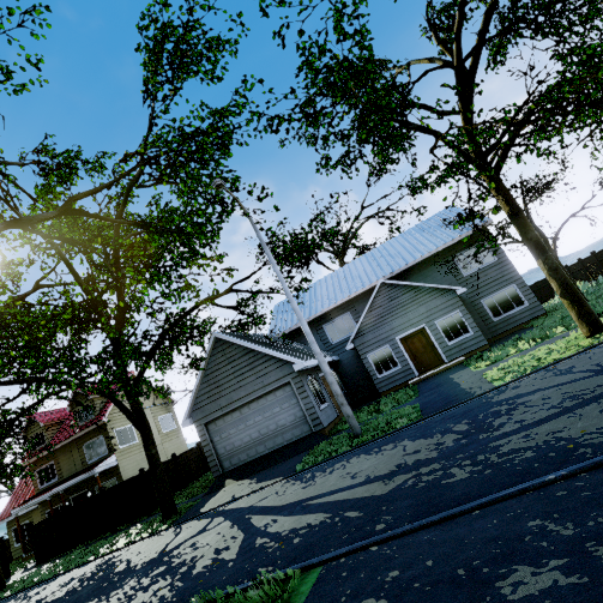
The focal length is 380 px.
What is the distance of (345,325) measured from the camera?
25.4 metres

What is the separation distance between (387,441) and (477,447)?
167 inches

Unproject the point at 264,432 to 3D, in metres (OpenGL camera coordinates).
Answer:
(-1.81, -6.07, -18.03)

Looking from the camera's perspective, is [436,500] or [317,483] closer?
[436,500]

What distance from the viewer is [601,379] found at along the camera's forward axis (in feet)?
25.8

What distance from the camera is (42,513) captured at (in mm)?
27125

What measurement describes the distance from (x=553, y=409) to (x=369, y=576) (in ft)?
16.1

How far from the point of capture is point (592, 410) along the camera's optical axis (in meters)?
6.52

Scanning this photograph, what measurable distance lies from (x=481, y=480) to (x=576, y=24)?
13.5m

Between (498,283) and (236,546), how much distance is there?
20.7m

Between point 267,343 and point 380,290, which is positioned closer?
point 267,343

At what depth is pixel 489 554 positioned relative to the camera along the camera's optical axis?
12.8 feet

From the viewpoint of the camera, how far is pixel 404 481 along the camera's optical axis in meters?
7.27

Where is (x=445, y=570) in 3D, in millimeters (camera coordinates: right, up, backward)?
(1366, -2590, -3950)

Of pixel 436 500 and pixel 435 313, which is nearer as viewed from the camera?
pixel 436 500

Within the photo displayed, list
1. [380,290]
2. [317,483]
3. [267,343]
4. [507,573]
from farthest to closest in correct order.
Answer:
[380,290] → [267,343] → [317,483] → [507,573]

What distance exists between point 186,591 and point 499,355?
13511mm

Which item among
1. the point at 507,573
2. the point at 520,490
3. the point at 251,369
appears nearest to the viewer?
the point at 507,573

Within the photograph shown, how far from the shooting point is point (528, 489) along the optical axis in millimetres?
4933

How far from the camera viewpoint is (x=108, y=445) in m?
25.0

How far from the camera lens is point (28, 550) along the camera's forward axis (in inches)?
984

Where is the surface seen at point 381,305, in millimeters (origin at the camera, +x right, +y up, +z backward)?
(4384, -175, -21940)

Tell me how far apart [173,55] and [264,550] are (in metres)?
14.3
